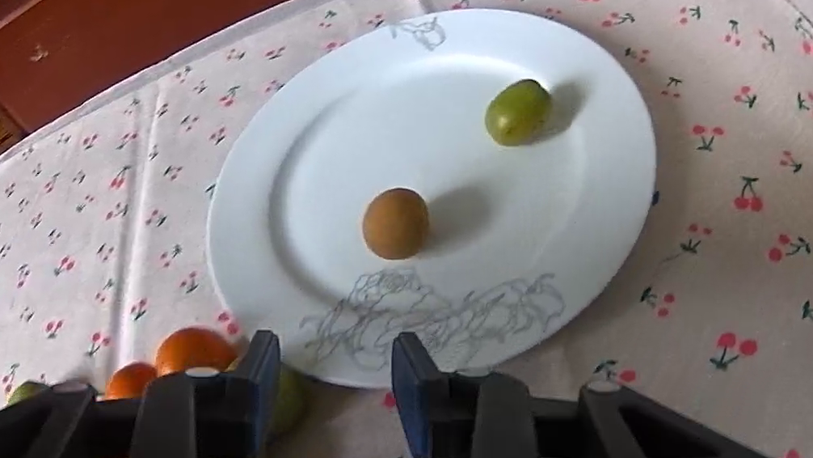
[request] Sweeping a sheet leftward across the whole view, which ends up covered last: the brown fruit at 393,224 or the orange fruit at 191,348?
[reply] the orange fruit
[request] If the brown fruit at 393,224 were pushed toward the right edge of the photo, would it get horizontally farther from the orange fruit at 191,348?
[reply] yes
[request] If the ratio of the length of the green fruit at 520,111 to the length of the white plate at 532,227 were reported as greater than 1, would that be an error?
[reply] yes
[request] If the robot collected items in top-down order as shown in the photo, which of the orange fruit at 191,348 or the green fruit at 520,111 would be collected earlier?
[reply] the green fruit
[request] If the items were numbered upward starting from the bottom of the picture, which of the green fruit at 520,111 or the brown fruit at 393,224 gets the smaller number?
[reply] the brown fruit
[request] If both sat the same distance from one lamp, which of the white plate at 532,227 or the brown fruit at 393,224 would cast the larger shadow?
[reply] the white plate
